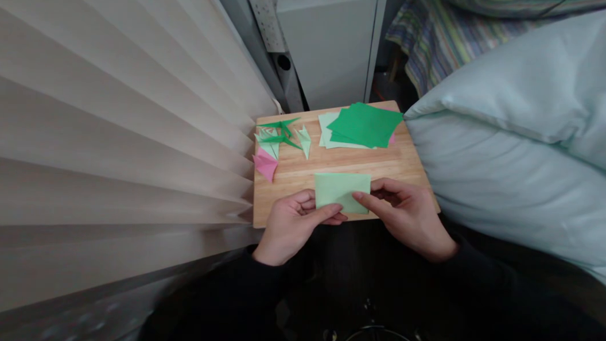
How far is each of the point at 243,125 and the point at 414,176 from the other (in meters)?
0.450

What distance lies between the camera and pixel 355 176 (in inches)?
8.62

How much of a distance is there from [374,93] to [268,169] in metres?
0.879

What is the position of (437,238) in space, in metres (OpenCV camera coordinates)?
(0.138, 0.093, 0.169)

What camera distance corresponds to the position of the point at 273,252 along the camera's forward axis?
0.687ft

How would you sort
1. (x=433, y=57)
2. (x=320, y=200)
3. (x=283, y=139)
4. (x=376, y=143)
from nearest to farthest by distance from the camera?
1. (x=320, y=200)
2. (x=376, y=143)
3. (x=283, y=139)
4. (x=433, y=57)

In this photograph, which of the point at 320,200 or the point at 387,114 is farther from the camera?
the point at 387,114

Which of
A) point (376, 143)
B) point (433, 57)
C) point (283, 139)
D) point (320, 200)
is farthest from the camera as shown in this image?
point (433, 57)

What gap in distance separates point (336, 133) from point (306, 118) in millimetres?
106

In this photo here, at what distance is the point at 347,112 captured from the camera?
0.502 m

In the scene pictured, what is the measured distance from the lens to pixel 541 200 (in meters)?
0.230

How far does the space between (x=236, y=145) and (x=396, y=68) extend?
3.550 feet

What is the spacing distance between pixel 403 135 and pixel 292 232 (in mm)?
403

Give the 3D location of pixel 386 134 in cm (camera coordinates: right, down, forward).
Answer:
(21.3, -12.2, 44.3)

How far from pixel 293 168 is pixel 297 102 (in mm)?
524

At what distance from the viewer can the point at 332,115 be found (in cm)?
50.7

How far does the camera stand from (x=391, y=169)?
0.398m

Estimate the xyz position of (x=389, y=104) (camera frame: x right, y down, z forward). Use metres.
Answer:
(0.237, -0.240, 0.480)

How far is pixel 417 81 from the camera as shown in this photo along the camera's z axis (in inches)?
25.42

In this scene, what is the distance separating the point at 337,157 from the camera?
446 mm

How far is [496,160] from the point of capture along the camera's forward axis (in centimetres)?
28.7

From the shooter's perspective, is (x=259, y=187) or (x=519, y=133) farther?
(x=259, y=187)

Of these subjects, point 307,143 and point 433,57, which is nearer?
point 307,143
